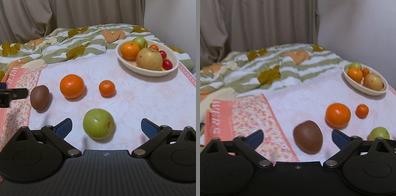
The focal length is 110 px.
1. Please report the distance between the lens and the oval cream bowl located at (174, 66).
25.4 cm
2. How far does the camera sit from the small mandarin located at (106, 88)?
23.7 cm
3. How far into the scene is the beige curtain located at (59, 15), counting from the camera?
101.6 cm
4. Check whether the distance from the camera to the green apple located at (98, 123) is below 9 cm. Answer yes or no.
no
